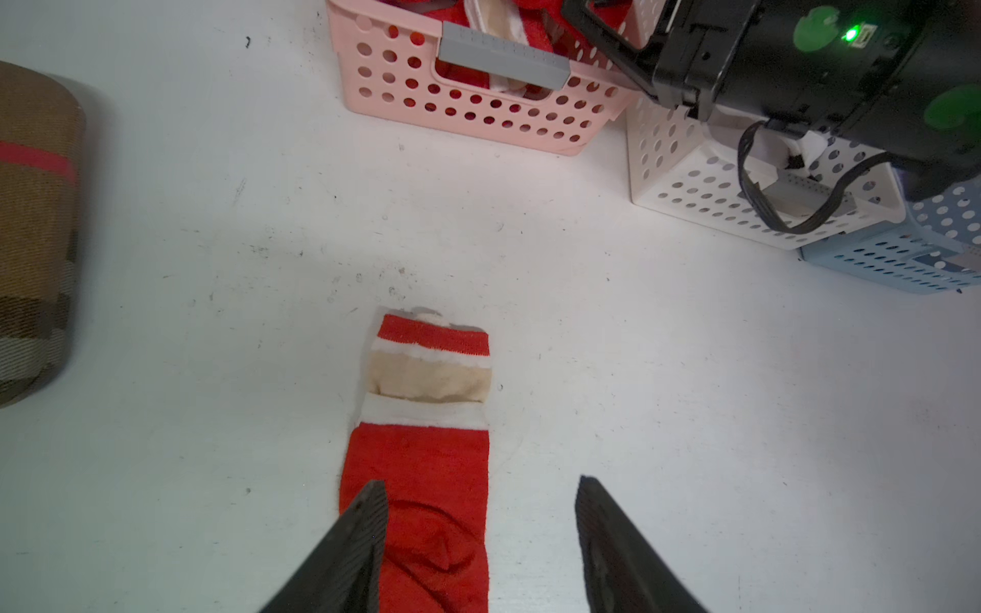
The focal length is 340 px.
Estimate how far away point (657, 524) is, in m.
0.23
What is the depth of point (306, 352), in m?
0.20
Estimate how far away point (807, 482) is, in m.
0.28
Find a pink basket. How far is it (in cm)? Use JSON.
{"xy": [386, 41], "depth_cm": 19.7}
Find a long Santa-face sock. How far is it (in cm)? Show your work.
Position in the image: (417, 445)
Edge pixels: (345, 463), (487, 465)
Span in the image = sqrt((487 - 345)^2 + (465 - 463)^2) = 142 px
True span: about 8.0 cm
Depth = focal length * true span / span in the image = 340 * 8.0 / 142 = 19.2 cm
